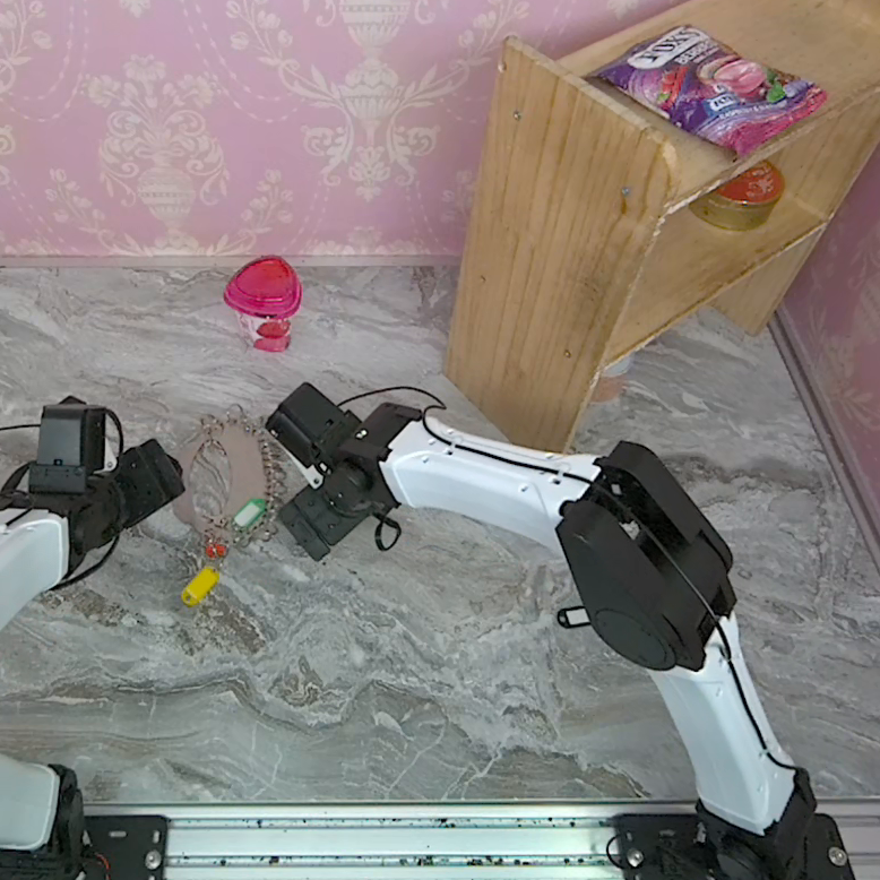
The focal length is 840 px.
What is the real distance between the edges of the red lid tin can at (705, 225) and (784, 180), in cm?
10.1
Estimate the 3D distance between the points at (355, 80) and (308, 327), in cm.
33.3
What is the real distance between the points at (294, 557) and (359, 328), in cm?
35.2
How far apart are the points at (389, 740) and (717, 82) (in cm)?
67.8
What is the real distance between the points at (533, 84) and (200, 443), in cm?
56.9
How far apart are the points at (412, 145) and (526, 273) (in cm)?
33.5
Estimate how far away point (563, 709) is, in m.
0.83
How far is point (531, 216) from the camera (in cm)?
81.1
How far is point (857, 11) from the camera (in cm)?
85.4
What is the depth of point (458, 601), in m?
0.91
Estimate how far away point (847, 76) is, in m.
0.80
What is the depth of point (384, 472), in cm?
69.0
